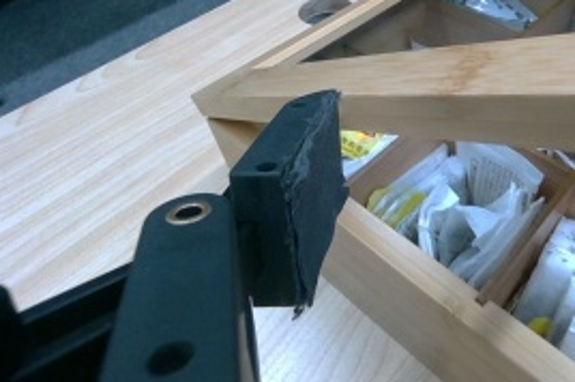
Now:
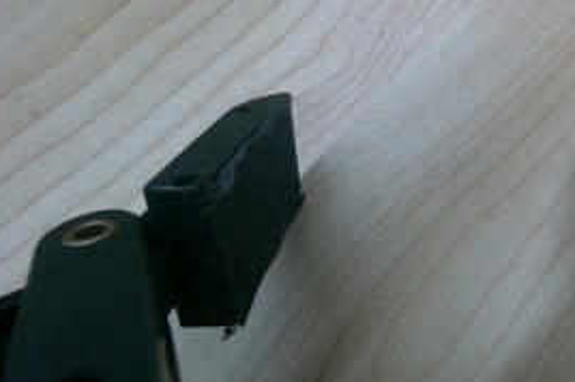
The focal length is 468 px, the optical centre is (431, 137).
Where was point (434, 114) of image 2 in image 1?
out of view
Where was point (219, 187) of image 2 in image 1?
on the gripper
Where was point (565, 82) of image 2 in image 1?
out of view
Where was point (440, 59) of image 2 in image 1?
out of view
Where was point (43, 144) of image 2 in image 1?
out of view
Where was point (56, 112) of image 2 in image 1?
out of view
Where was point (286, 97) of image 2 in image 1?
on the gripper
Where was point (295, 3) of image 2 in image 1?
out of view
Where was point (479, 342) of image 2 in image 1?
out of view
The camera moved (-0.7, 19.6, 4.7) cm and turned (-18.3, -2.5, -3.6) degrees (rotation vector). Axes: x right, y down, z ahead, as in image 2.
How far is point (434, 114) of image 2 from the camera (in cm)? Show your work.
Same point in image 1: out of view, so can't triangulate
Estimated depth ≈ 11.1 cm
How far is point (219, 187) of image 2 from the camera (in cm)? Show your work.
Same point in image 1: it moves with the camera, so can't triangulate
Estimated depth ≈ 6.4 cm
